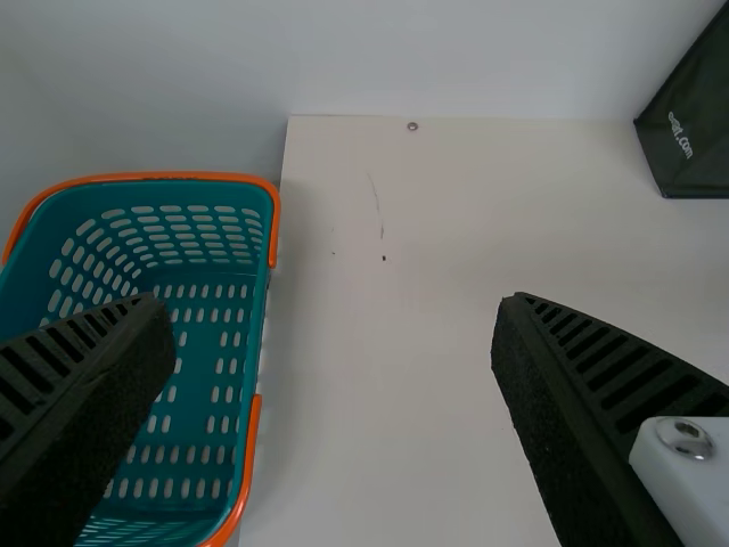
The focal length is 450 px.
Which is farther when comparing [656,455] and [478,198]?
[478,198]

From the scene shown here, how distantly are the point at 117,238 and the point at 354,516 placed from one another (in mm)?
429

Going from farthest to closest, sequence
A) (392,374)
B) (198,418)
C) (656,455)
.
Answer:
1. (198,418)
2. (392,374)
3. (656,455)

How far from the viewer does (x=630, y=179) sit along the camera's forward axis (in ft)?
1.839

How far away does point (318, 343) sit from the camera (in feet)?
1.493

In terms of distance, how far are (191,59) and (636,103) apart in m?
0.572

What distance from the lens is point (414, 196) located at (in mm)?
543

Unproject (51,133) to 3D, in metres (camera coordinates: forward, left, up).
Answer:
(0.601, 0.428, 0.181)

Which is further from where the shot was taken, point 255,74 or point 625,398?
point 255,74

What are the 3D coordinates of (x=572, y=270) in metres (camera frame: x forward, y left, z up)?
(0.498, -0.234, -0.005)

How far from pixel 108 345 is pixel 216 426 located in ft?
1.613

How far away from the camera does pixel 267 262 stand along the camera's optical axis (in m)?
0.427

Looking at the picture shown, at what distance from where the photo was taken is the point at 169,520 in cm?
45.8

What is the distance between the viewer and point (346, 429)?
41.7 centimetres

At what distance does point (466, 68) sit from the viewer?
0.539m

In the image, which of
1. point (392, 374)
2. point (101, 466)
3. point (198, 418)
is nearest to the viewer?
point (101, 466)

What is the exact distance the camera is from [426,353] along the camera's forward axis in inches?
17.76

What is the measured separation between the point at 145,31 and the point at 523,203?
0.482 metres

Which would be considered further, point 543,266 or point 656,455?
point 543,266

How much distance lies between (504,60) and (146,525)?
0.631 metres

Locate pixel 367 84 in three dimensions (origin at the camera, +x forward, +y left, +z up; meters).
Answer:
(0.560, -0.004, 0.230)

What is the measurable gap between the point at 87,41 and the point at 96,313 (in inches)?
21.89

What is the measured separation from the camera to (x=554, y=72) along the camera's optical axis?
21.45 inches
